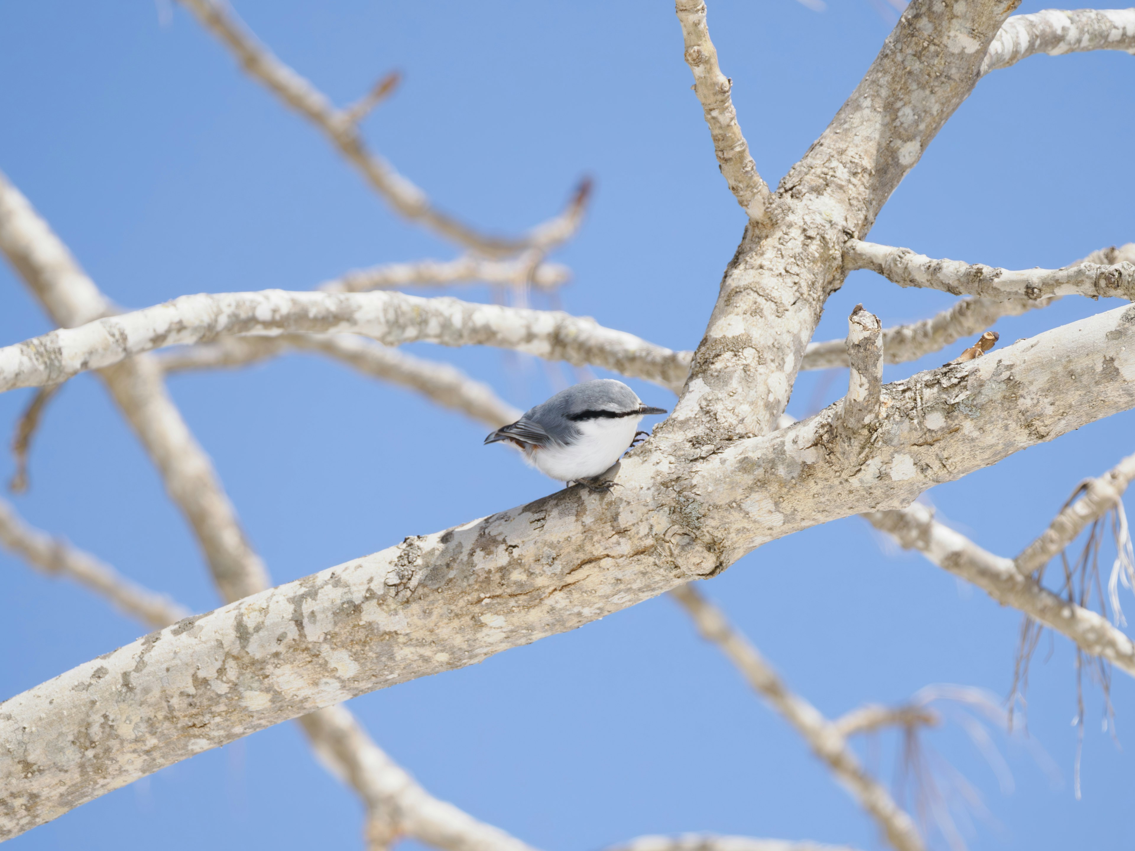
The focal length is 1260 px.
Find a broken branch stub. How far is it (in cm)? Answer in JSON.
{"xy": [863, 369], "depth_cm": 78.2}
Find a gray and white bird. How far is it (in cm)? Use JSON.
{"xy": [578, 430], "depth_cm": 89.4}
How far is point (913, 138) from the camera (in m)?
1.147
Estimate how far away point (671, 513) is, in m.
0.861
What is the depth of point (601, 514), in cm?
87.3
